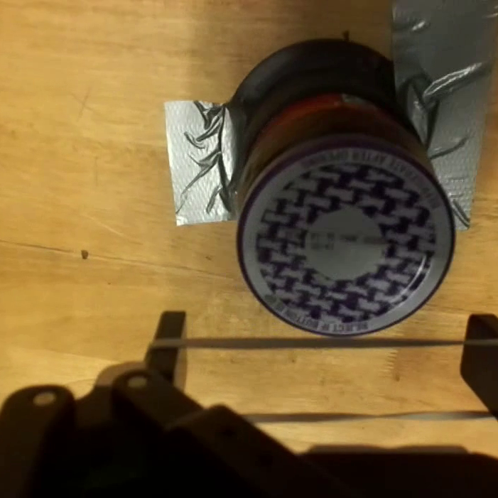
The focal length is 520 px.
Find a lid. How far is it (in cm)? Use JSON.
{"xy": [347, 219], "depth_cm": 14.9}
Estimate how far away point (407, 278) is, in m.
0.157
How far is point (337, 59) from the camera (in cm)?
24.7
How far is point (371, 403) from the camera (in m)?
0.350
